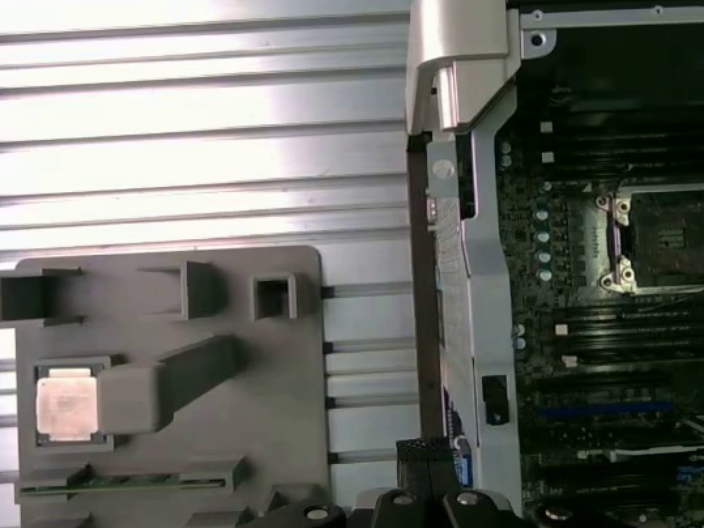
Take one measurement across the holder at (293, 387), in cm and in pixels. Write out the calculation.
Real span ≈ 22.0 cm
Edges: (17, 408), (325, 394)
Span in pixels = √((325 − 17)² + (408 − 394)²) = 308 px
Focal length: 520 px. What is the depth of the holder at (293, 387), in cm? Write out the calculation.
Depth = focal length × real span ÷ span in pixels = 520 × 22.0 ÷ 308 = 37.1 cm
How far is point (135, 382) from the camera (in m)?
0.23
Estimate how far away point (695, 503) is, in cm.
35.3
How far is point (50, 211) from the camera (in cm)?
37.8
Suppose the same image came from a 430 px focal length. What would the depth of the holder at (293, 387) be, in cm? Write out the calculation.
Depth = focal length × real span ÷ span in pixels = 430 × 22.0 ÷ 308 = 30.7 cm
